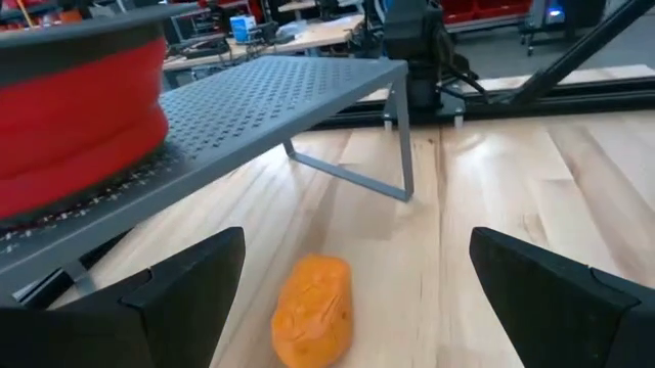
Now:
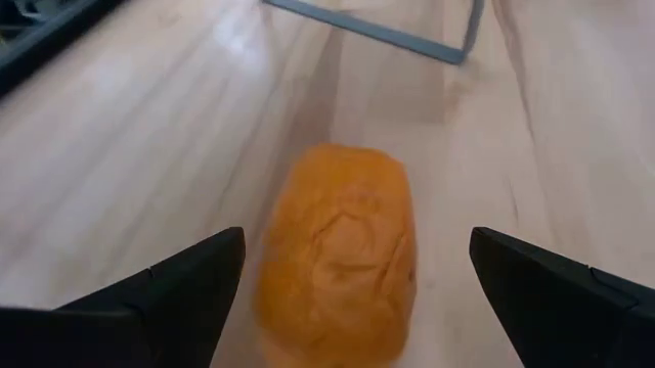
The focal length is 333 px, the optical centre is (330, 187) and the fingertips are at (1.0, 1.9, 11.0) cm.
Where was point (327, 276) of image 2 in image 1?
[300, 314]
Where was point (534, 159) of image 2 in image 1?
[438, 263]
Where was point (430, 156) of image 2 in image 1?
[378, 259]
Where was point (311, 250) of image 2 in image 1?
[296, 303]
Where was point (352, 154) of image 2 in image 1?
[323, 259]
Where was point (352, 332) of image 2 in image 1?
[312, 338]
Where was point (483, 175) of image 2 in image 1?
[406, 272]
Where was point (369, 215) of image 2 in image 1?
[324, 287]
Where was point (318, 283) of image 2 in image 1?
[297, 317]
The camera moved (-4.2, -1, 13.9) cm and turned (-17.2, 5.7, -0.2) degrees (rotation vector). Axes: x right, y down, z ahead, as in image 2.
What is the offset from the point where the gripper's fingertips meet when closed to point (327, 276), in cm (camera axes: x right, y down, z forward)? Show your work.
In image 1: (300, 314)
Lens distortion: small
Without the rotation = (300, 314) rotated by (17.2, -5.7, 0.2) degrees = (269, 209)
Parallax in y = 209 - 276 = -67 px
Pixels from centre = 209 - 187 = 22 px
Depth = (focal length · move down - pixels from centre · move ahead) / parallax = (333 · (-1) - 22 · 13.9) / (-67) = (-333 - 305.8) / (-67) = -638.8 / (-67) = 9.5 cm
Right of the camera = (x - centre x) · depth / focal length = (327 - 330) · 9.5 / 333 = -0.1 cm
Down from the camera = (y - centre y) · depth / focal length = (276 - 187) · 9.5 / 333 = 2.5 cm
Offset = (right, down, depth) - fingertips = (-0.1, 2.5, 9.5) - (1.0, 1.9, 11.0) = (-1.1, 0.6, -1.5) cm
Would the fingertips close on that exact spot? yes
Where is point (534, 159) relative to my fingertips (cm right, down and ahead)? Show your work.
In image 1: (438, 263)
Lens distortion: small
Without the rotation = (438, 263) rotated by (17.2, -5.7, 0.2) degrees = (400, 161)
Parallax in x = 400 - 534 = -134 px
Pixels from centre = 400 - 330 = 70 px
Depth = (focal length · move right - pixels from centre · move ahead) / parallax = (333 · (-4.2) - 70 · 13.9) / (-134) = (-1398.6 - 973) / (-134) = -2371.6 / (-134) = 17.7 cm
Right of the camera ≈ 11.0 cm
Down from the camera ≈ -1.5 cm
Offset = (right, down, depth) - fingertips = (11.0, -1.5, 17.7) - (1.0, 1.9, 11.0) = (10.0, -3.4, 6.7) cm
Would the fingertips close on that exact spot? no
